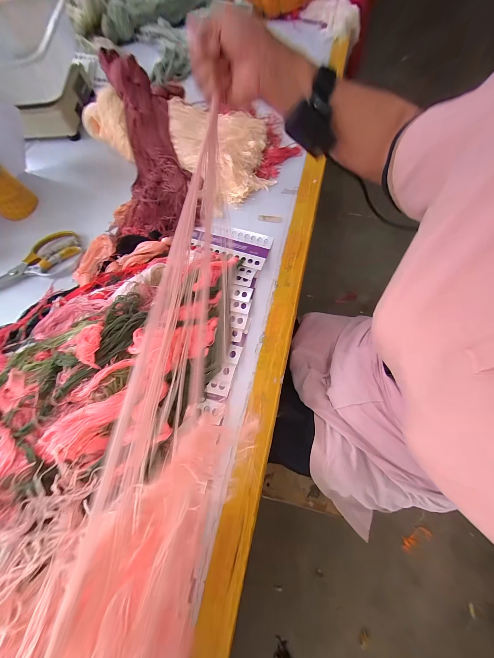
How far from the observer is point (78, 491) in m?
0.26

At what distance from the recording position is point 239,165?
47.3 centimetres

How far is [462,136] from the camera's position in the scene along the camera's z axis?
0.623ft

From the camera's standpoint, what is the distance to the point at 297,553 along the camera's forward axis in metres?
0.88

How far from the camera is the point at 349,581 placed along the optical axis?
2.692ft

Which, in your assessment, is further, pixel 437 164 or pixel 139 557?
pixel 437 164

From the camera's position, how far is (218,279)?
39.0cm

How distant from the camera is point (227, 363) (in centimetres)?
35.5

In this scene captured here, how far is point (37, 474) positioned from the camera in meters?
0.25

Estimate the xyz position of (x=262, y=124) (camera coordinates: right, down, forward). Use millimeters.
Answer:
(37, -480, 519)

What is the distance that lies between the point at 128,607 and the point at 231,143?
27.09 inches

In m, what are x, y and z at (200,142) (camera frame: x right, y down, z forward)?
(-0.101, -0.407, 0.480)

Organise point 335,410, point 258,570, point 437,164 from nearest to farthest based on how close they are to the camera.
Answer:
point 437,164 → point 335,410 → point 258,570

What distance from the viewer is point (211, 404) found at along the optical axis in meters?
0.34

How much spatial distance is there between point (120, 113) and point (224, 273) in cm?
45.0

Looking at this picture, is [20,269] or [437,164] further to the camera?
[20,269]

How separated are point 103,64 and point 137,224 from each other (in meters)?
0.38

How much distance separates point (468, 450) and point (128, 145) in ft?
2.40

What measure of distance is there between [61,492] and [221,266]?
14.66 inches

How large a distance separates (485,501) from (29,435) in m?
0.45

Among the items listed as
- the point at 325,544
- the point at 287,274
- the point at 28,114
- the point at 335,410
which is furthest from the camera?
the point at 325,544

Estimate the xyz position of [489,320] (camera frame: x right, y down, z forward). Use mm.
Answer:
(174, -6, 158)

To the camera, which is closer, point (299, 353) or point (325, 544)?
point (299, 353)
